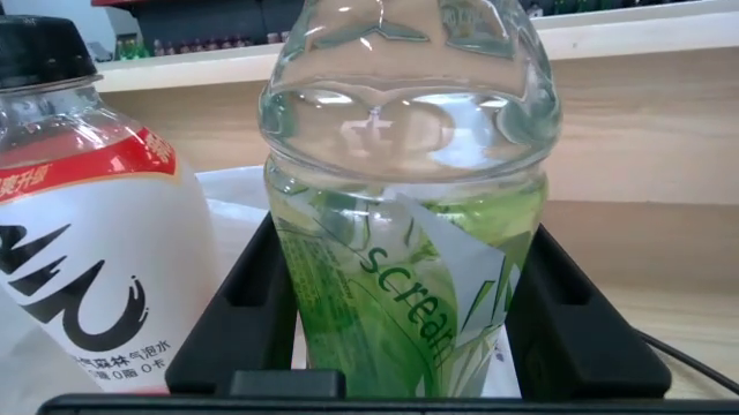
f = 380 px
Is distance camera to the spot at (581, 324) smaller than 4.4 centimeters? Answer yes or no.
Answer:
no
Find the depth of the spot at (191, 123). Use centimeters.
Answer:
46.5 centimeters
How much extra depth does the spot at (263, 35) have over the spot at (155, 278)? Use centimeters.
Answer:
171.4 centimeters
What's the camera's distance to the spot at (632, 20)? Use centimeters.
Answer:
23.0 centimeters
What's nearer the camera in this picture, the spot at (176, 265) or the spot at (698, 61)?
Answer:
the spot at (176, 265)
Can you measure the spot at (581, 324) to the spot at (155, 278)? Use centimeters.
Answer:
12.4 centimeters
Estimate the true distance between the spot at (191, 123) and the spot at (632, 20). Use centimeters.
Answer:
44.6 centimeters
